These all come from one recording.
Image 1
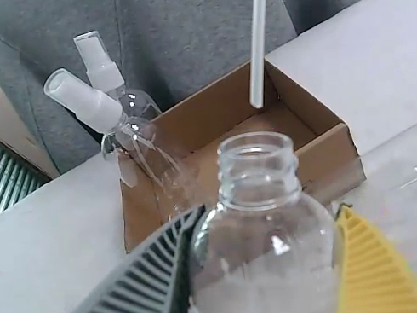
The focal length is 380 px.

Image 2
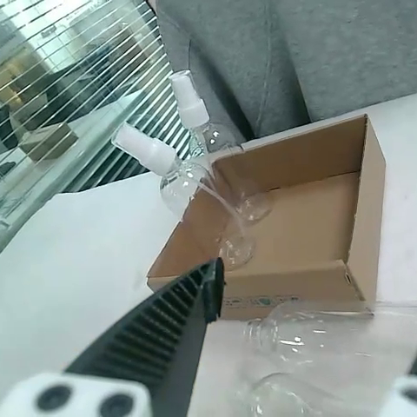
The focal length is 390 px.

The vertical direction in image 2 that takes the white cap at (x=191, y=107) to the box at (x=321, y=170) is down.
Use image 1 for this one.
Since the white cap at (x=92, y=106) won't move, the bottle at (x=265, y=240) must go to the left in the image to meet it.
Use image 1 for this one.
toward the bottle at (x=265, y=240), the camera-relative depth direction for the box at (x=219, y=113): closer
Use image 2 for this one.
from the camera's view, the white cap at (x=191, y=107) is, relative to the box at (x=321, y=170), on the left.
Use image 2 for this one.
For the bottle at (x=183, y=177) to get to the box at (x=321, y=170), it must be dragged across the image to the right.
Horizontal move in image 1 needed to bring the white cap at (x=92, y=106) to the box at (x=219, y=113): right.
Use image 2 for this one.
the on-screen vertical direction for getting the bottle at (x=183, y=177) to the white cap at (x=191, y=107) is up
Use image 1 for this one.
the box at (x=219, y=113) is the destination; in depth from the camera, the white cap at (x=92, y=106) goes farther
